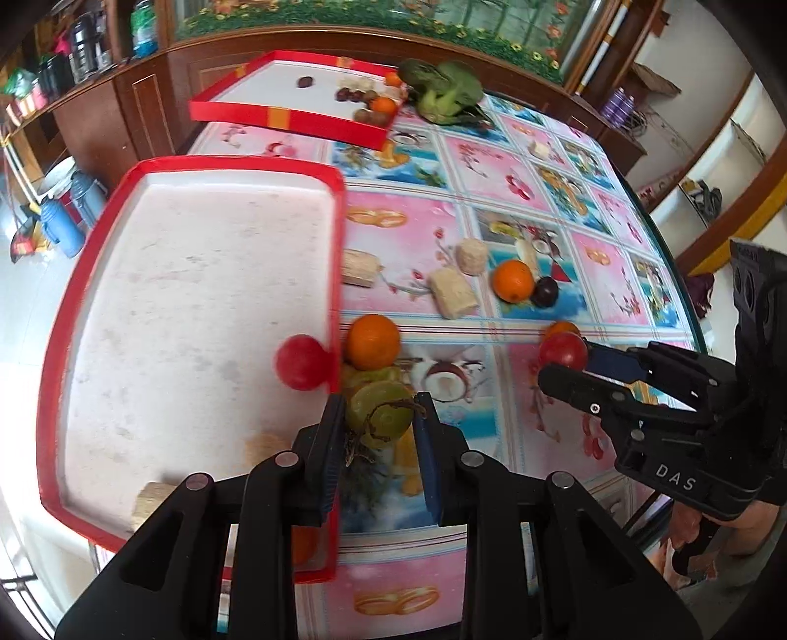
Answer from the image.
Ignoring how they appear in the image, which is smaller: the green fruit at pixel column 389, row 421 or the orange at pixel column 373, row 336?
the green fruit

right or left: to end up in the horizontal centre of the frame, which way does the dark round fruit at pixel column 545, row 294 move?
left

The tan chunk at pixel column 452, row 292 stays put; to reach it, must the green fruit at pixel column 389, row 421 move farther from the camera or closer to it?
farther

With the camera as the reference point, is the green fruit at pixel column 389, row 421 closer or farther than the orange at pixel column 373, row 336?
closer

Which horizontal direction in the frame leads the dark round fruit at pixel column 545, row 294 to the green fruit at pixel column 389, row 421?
left

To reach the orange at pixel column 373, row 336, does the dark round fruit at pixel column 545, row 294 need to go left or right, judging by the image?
left

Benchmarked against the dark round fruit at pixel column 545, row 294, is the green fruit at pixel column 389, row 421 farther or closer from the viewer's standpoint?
closer

